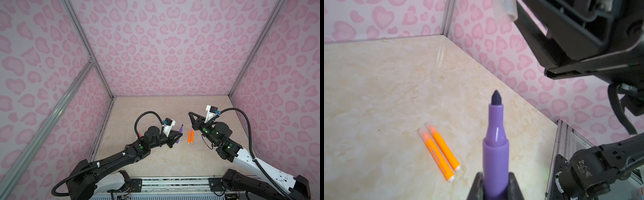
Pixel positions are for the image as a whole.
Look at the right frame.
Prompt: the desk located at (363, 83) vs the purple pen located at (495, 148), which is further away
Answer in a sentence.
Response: The more distant is the desk.

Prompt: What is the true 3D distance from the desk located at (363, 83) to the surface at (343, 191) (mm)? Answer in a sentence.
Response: The distance is about 243 millimeters.

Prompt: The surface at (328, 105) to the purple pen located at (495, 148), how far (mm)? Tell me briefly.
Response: About 413 millimeters apart.

